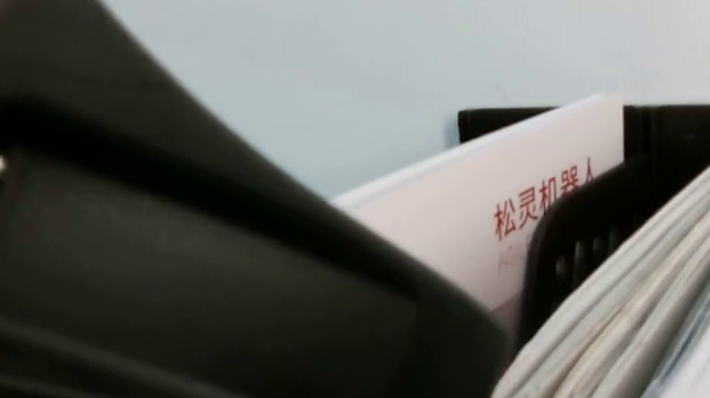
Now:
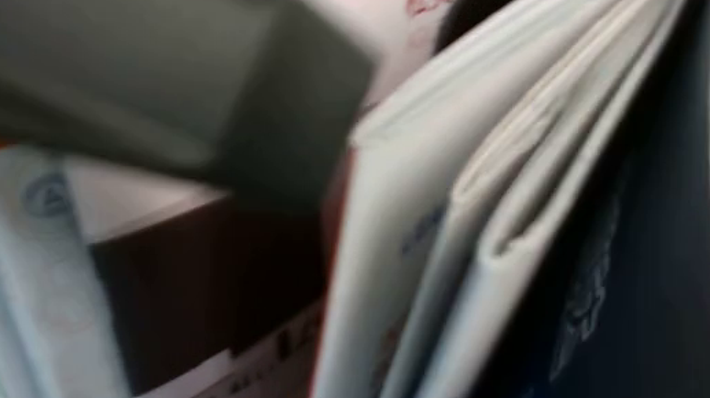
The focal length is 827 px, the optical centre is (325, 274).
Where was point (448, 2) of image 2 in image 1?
[535, 218]
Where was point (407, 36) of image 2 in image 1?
[499, 256]
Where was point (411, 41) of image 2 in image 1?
[503, 260]
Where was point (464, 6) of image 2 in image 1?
[553, 223]
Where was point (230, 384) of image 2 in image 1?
out of view
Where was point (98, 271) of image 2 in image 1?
out of view
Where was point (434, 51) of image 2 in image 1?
[526, 268]
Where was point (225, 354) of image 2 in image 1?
out of view
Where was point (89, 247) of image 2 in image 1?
out of view
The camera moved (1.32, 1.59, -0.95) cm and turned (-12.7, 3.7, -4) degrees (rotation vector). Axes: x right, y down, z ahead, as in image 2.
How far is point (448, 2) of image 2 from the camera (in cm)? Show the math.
Same point in image 1: (535, 218)
Lens distortion: small
Corrected for the turn = (535, 218) rotated by (12.7, -3.7, 4) degrees = (496, 44)
Parallax in x = 496 - 448 = 48 px
Pixels from centre = 496 - 325 = 171 px
Depth = (focal length × move right - pixels from centre × move ahead) / parallax = (827 × 1.32 - 171 × (-0.95)) / 48 = (1091.64 - (-162.45)) / 48 = 1254.09 / 48 = 26.1 cm
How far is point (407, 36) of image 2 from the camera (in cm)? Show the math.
Same point in image 1: (499, 256)
Lens distortion: small
Corrected for the turn = (499, 256) rotated by (12.7, -3.7, 4) degrees = (455, 81)
Parallax in x = 455 - 407 = 48 px
Pixels from centre = 455 - 325 = 130 px
Depth = (focal length × move right - pixels from centre × move ahead) / parallax = (827 × 1.32 - 130 × (-0.95)) / 48 = (1091.64 - (-123.5)) / 48 = 1215.14 / 48 = 25.3 cm
